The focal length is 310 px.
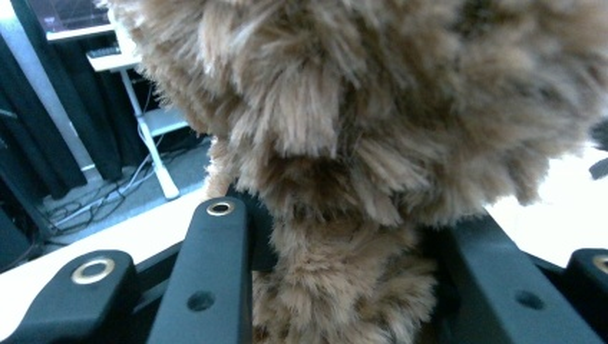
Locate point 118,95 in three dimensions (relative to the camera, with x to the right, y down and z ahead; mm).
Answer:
(-1051, -436, 1749)

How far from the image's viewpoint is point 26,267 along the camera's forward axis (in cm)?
39.1

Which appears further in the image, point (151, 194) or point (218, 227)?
point (151, 194)

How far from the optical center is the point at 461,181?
0.06 m

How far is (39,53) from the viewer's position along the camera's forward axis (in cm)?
149.2

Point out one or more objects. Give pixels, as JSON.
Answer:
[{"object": "fur", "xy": [373, 108]}]

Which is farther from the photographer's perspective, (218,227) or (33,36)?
(33,36)

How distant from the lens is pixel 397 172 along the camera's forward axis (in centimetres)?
6.0

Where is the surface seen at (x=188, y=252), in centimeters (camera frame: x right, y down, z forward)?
(-2.3, 1.6, 6.3)

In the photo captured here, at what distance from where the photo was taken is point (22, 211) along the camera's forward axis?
51.08 inches

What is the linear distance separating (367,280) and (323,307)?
12 millimetres

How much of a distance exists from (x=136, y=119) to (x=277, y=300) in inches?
81.21

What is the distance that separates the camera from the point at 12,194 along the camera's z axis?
1282 millimetres

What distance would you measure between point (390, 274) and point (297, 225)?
2.5cm

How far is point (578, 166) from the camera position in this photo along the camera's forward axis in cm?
46.3

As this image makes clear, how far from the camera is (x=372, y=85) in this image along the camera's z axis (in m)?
0.05

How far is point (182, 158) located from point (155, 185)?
328 mm

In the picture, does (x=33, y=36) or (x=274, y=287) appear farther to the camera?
(x=33, y=36)
